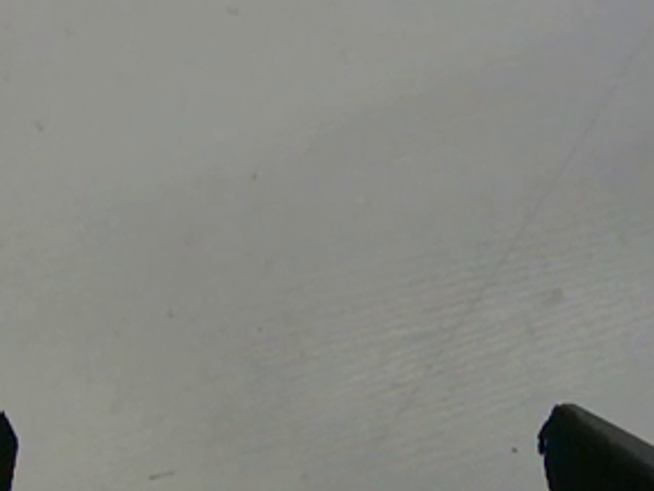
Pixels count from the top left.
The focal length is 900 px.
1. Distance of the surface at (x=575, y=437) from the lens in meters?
0.134 m.
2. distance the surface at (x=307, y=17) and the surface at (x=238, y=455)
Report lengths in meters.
0.167 m.
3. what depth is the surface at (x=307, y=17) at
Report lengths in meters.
0.350 m.
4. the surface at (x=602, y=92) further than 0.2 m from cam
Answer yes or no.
Yes.
